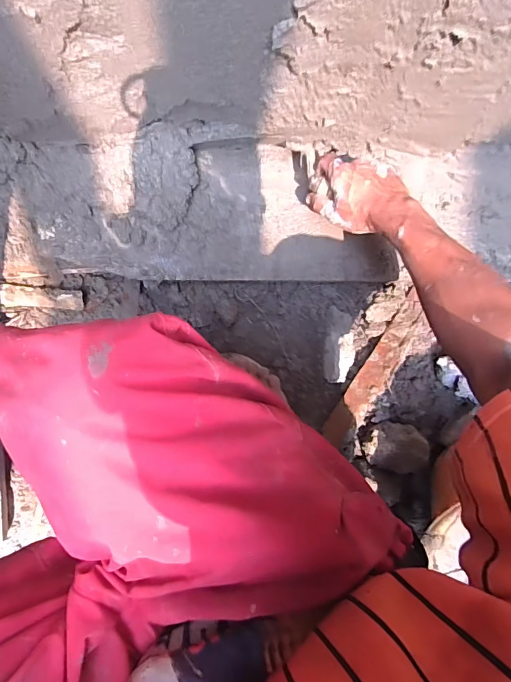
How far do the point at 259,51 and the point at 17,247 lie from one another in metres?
0.391

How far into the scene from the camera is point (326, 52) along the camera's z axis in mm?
417

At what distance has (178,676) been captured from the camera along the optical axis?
27.8 cm

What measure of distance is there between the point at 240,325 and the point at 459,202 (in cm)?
37.2

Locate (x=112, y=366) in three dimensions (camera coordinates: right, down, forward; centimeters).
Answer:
(-8.2, 1.6, 22.9)

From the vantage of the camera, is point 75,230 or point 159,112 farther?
point 75,230

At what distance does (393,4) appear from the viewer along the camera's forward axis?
373 millimetres

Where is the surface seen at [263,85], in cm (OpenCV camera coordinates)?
(0.5, -25.9, 46.0)

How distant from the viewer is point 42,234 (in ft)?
1.832

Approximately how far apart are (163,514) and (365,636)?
13.3cm

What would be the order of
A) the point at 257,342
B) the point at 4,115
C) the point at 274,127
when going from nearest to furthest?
the point at 4,115 → the point at 274,127 → the point at 257,342

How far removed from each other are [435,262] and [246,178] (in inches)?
11.98

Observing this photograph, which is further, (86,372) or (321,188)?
(321,188)

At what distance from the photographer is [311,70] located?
1.445 feet

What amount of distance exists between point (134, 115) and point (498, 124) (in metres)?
0.455

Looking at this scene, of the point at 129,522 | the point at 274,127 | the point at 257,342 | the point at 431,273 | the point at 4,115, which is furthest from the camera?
the point at 257,342

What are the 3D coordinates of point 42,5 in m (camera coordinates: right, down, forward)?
(-0.169, -0.260, 0.342)

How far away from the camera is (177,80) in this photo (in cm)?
44.8

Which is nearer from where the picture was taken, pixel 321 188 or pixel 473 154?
pixel 321 188

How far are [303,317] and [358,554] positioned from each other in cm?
42.3

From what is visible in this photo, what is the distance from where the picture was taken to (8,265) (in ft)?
1.855

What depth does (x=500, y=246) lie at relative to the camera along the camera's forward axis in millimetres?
688

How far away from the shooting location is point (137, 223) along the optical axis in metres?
0.579
